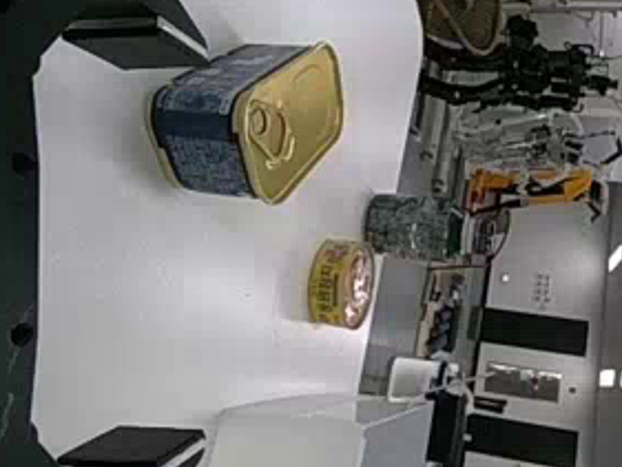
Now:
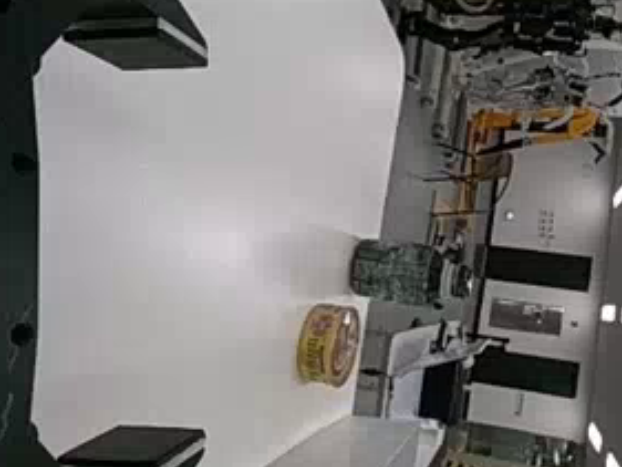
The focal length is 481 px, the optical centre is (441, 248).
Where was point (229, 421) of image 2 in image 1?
[230, 318]
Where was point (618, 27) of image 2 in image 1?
[613, 85]
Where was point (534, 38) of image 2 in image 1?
[532, 95]
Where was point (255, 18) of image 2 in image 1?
out of view
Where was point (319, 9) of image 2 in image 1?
out of view
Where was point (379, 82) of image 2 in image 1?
[400, 44]
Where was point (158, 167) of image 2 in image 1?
out of view
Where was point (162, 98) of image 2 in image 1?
out of view
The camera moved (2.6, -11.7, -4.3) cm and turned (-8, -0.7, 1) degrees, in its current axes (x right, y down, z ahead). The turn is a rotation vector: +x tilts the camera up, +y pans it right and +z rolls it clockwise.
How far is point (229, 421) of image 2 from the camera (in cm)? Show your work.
Same point in image 1: (230, 318)
Lens distortion: small
Corrected for the turn = (230, 318) rotated by (8, 0.7, -1) degrees = (240, 254)
Shift in y = 254 - 421 = -167 px
Pixels from centre = 254 - 248 = 6 px
Depth = (focal length × move down - pixels from centre × move ahead) / shift = (481 × (-11.7) - 6 × (-4.3)) / (-167) = (-5627.7 - (-25.8)) / (-167) = -5601.9 / (-167) = 33.5 cm
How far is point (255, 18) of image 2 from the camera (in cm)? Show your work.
Same point in image 1: out of view, so can't triangulate
Estimated depth ≈ 31.6 cm
